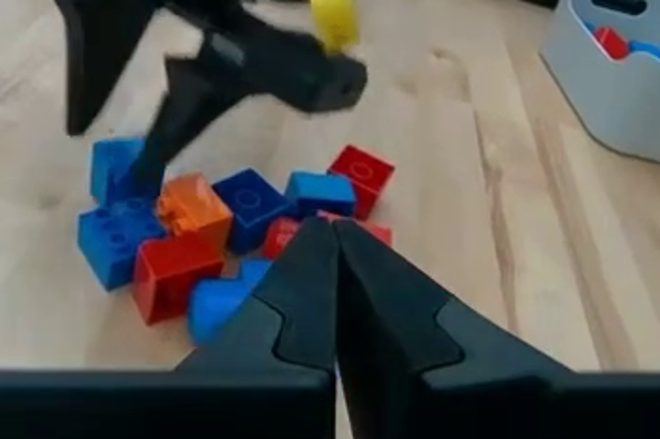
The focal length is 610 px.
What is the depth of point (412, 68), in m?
0.507
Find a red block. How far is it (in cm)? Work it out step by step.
Pixel: (180, 259)
Edge pixels: (132, 285), (221, 269)
Size in pixels = √((221 - 132)² + (285 - 269)²) = 90 px
Actual size ≈ 3.8 cm
Depth = focal length · actual size / size in pixels = 610 · 3.8 / 90 = 25.8 cm
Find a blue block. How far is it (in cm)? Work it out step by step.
Pixel: (255, 202)
Edge pixels: (234, 176), (265, 239)
Size in pixels = √((265 - 234)² + (239 - 176)²) = 70 px
Actual size ≈ 3.6 cm
Depth = focal length · actual size / size in pixels = 610 · 3.6 / 70 = 31.4 cm
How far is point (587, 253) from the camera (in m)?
0.372
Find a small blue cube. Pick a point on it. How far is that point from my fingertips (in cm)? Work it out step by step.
Where the fingertips would meet: pixel (327, 256), depth ≈ 11.0 cm
Small blue cube: pixel (317, 191), depth ≈ 30.7 cm
Forward = object depth - fingertip depth = 30.7 - 11.0 = 19.7 cm
Right of the fingertips ≈ 1.3 cm
Down from the fingertips ≈ 0.2 cm
Distance = √(forward² + right² + down²) = √(19.7² + 1.3² + 0.2²) = 19.7 cm
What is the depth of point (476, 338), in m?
0.063
